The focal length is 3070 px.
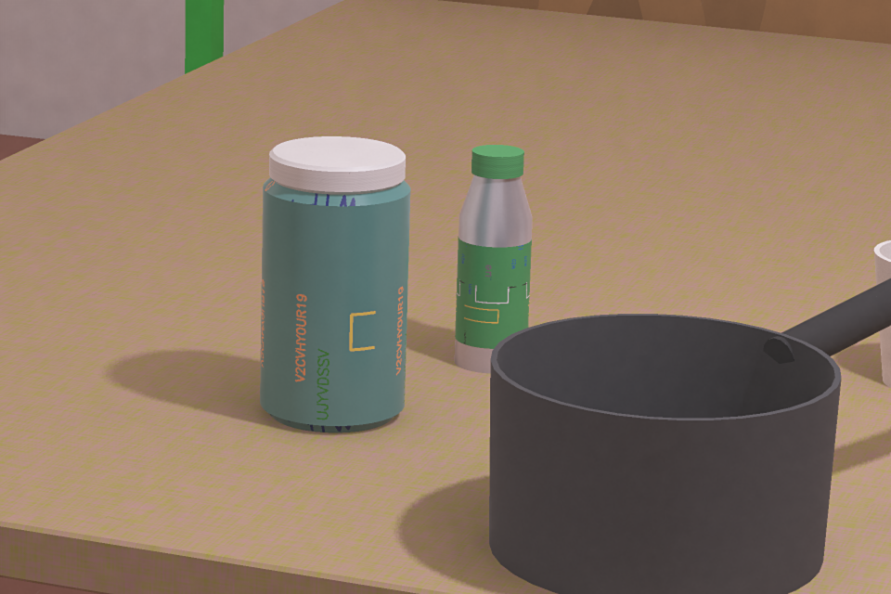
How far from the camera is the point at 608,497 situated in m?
1.427

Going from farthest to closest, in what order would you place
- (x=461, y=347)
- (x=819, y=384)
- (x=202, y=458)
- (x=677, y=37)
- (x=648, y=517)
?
(x=677, y=37) > (x=461, y=347) > (x=202, y=458) > (x=819, y=384) > (x=648, y=517)

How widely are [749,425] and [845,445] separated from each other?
26.9cm

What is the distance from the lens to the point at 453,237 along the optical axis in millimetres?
2064

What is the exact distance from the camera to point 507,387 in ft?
4.784

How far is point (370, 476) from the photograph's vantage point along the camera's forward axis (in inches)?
63.16

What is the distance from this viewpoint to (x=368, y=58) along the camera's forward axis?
8.558 feet

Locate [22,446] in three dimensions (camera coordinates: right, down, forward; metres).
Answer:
(-0.225, 0.080, 1.632)

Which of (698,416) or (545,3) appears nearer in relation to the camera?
(698,416)

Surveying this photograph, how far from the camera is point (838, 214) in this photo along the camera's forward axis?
2151 mm

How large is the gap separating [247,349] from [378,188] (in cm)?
21.1

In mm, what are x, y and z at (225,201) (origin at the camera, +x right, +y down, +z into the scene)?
(-153, -66, 2135)

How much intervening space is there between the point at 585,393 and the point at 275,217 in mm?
201

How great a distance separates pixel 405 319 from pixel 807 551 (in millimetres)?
305

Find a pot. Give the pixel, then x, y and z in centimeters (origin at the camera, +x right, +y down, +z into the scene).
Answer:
(668,474), at (10.3, 8.2, 141.8)

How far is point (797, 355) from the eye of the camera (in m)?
1.535

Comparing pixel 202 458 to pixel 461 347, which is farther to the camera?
pixel 461 347

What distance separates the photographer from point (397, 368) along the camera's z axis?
5.498 ft
